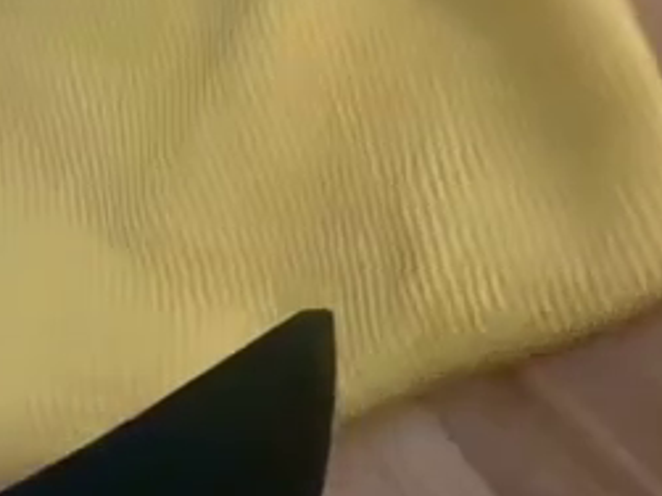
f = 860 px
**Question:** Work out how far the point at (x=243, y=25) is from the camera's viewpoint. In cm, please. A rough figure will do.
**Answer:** Estimated at 17 cm.

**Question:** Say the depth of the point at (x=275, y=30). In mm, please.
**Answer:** 166 mm or so.

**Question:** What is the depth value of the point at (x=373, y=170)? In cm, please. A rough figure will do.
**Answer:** Around 16 cm.

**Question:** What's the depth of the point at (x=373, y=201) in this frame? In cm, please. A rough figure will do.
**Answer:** Its depth is about 15 cm.

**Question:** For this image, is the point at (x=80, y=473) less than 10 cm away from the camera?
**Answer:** yes

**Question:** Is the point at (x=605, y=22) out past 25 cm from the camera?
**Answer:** no

